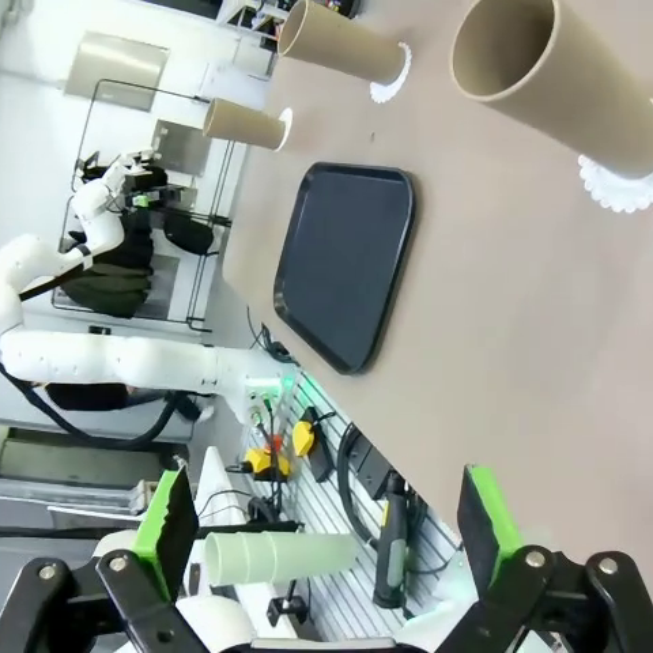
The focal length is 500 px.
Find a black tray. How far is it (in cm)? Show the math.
Location: (353, 221)
Edges: (317, 352), (366, 167)
Size in pixels = √((366 - 317)² + (352 - 167)²) = 191 px
Physical size ≈ 26.5 cm
Depth = focal length × physical size / size in pixels = 500 × 26.5 / 191 = 69.4 cm
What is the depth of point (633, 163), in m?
0.28
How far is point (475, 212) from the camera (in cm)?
45.7
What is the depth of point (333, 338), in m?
0.68
